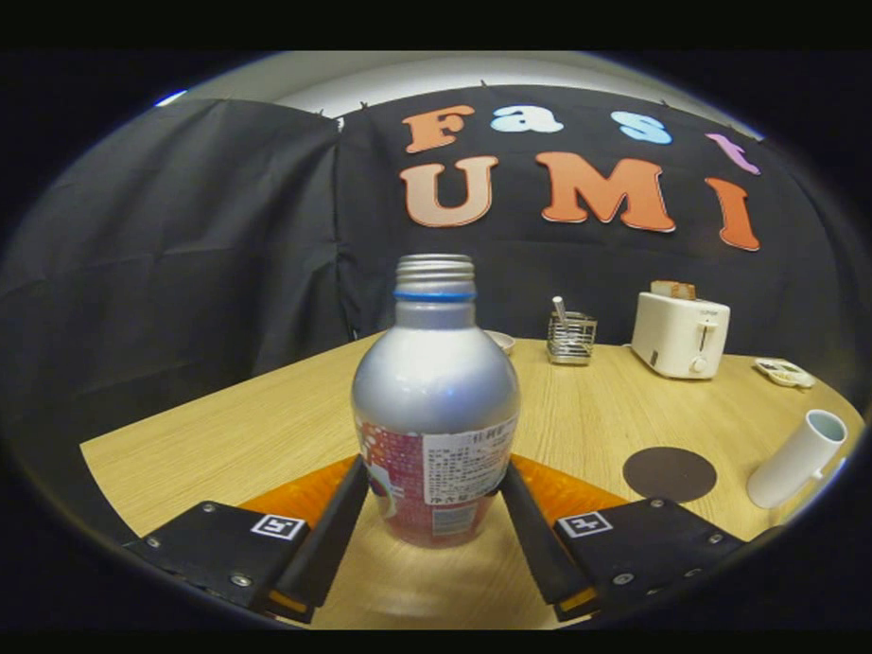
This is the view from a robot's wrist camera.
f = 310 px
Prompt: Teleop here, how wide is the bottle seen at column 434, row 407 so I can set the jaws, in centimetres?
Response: That'd be about 6.5 centimetres.

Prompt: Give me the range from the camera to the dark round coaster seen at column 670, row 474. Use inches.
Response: Close to 7.3 inches.

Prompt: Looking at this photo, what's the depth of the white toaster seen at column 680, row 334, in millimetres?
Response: 372 millimetres, roughly.

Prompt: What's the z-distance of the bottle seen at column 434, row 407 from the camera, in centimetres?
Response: About 10.2 centimetres.

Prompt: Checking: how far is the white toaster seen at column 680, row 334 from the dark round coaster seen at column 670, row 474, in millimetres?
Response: Roughly 315 millimetres.

